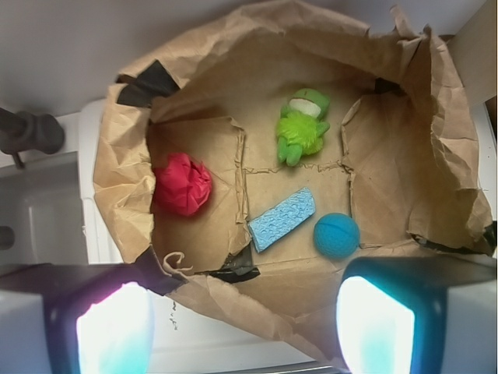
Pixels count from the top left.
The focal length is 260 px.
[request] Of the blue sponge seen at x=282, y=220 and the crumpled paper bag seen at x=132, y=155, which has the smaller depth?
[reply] crumpled paper bag
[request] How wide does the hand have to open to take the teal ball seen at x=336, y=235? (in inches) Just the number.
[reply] 1.5
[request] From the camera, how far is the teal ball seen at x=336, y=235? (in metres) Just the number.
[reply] 0.220
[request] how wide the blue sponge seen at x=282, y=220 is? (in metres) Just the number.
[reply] 0.027
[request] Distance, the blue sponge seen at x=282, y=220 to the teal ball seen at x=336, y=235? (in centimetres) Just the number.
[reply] 4.8
